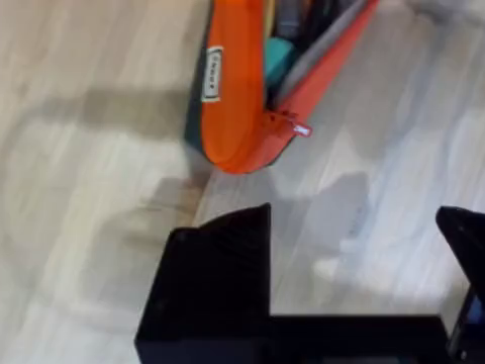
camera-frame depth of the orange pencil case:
239 millimeters.
